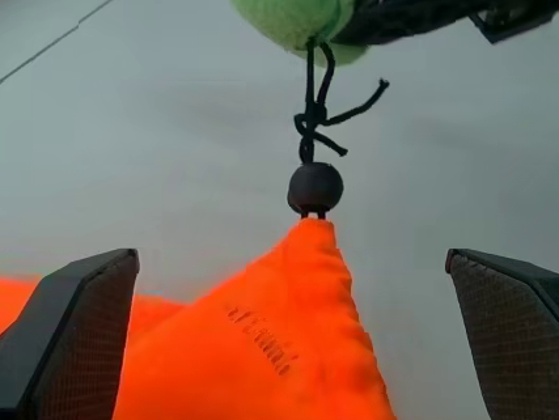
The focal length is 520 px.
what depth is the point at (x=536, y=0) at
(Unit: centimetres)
20.4 centimetres.
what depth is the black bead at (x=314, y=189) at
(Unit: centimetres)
15.8 centimetres.
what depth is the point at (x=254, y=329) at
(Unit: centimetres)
13.6 centimetres.
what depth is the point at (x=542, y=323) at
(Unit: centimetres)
7.4 centimetres.
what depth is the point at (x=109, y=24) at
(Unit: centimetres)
32.7 centimetres.
